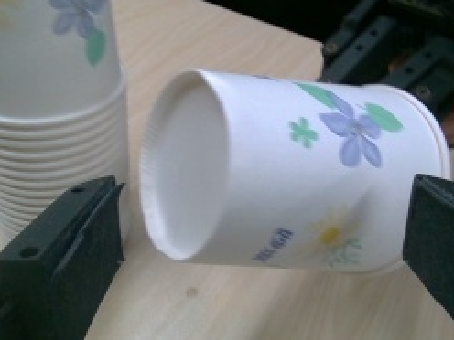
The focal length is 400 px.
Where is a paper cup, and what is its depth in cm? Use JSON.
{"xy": [282, 159], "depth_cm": 10.3}
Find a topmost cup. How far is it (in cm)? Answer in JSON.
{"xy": [21, 4], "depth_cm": 12.7}
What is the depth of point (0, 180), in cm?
17.1
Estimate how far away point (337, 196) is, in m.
0.11
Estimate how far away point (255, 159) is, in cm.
10.0
